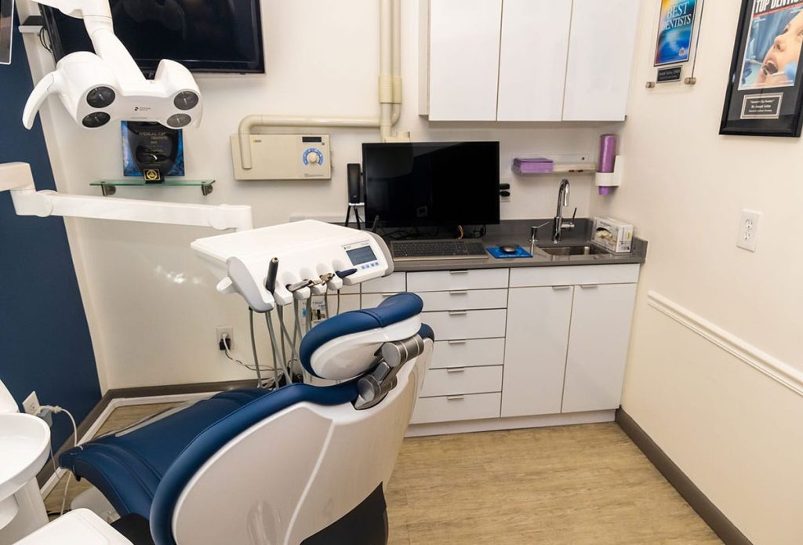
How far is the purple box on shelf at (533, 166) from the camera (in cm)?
252.5
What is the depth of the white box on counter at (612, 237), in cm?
234.0
